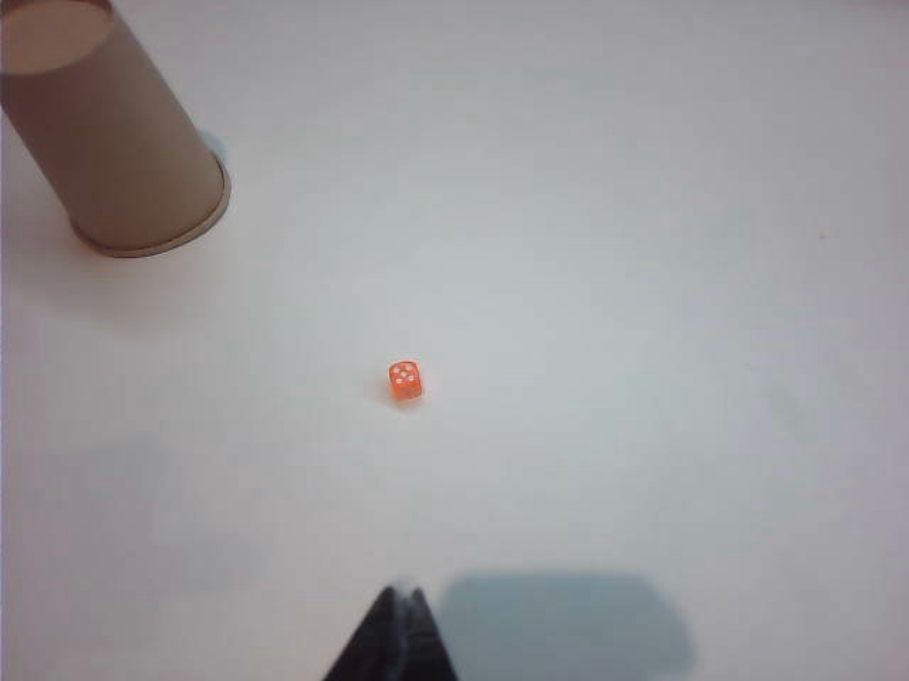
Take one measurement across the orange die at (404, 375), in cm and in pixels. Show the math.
True span ≈ 1.5 cm
Opposite edges: (402, 360), (408, 397)
Span in pixels = √((408 - 402)² + (397 - 360)²) = 37 px
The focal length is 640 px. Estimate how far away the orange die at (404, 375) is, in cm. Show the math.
Depth = focal length · true span / span in pixels = 640 · 1.5 / 37 = 25.9 cm
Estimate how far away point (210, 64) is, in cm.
36.4
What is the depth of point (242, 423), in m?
0.263
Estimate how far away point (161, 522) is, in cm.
24.5
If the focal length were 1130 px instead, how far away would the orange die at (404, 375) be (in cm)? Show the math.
Depth = focal length · true span / span in pixels = 1130 · 1.5 / 37 = 45.8 cm
